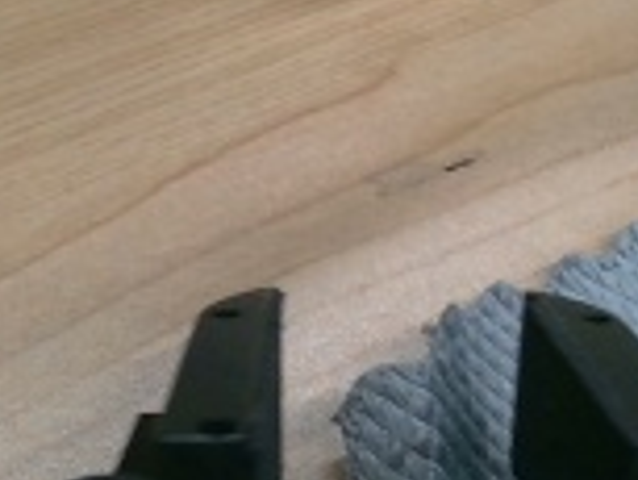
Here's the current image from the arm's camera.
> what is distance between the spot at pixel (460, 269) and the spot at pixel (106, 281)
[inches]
2.0 in
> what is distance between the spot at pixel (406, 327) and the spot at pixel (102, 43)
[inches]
2.6 in
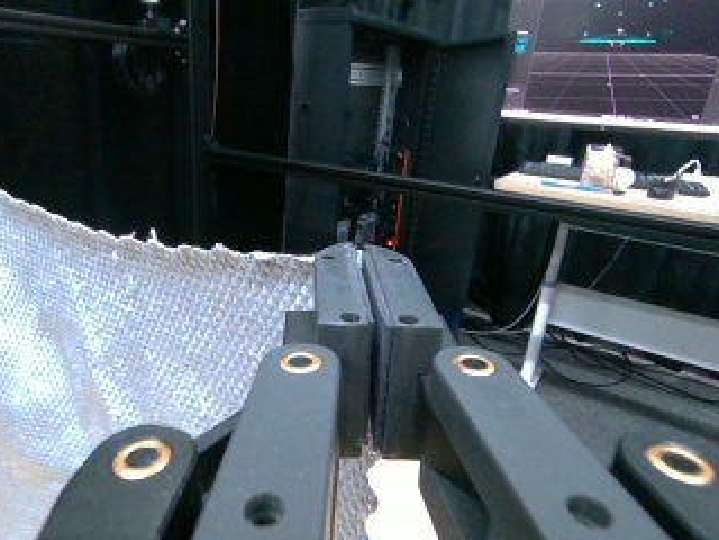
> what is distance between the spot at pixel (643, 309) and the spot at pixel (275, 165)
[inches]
45.3 in
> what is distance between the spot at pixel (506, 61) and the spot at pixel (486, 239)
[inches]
31.7 in
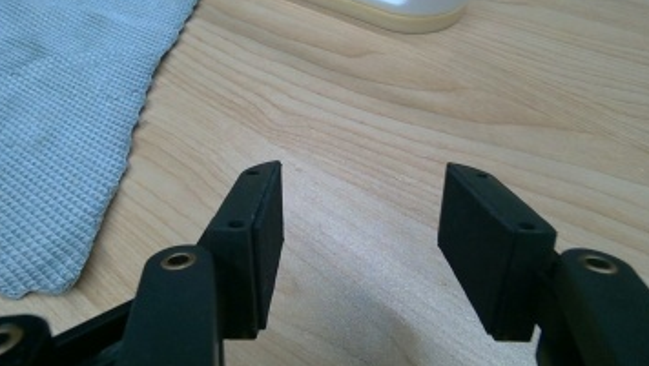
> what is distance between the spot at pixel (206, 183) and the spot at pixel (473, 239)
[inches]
4.5 in
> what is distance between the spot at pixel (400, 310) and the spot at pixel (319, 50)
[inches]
5.7 in
